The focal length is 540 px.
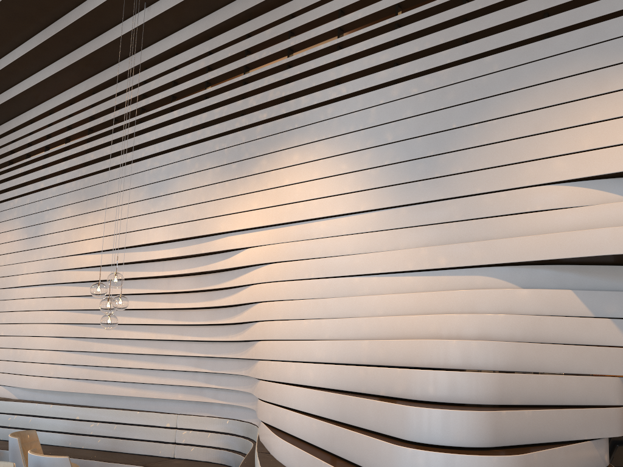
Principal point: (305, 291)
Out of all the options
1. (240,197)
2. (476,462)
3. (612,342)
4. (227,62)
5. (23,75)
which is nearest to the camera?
(476,462)

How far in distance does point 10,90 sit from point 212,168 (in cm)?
473

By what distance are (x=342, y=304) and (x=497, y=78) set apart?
2.04m

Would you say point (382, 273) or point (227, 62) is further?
point (227, 62)

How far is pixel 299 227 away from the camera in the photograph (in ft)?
16.0

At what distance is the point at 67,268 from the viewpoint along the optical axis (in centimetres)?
715

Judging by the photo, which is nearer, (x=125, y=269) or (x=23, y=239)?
(x=125, y=269)

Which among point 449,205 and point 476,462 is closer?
point 476,462

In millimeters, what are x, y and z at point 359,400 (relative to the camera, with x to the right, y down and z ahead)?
(321, 640, 3152)

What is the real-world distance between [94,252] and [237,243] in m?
2.53

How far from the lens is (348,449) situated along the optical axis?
3058mm

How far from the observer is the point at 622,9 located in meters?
3.46

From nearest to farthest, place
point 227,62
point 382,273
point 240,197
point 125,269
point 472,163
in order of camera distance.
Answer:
point 472,163 < point 382,273 < point 240,197 < point 227,62 < point 125,269

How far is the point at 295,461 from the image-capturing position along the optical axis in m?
3.49

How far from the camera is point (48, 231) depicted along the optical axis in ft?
24.8

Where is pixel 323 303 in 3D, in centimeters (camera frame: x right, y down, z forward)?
(15, 10, 448)

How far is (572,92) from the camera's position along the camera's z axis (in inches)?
141

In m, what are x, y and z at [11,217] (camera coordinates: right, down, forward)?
(-4.54, -1.14, 8.30)

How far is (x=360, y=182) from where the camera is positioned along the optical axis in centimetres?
450

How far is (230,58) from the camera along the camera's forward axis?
5.85 meters

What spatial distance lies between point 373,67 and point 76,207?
14.9 ft

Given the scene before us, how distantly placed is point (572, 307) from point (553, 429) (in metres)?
0.93

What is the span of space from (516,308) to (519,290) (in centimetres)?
12
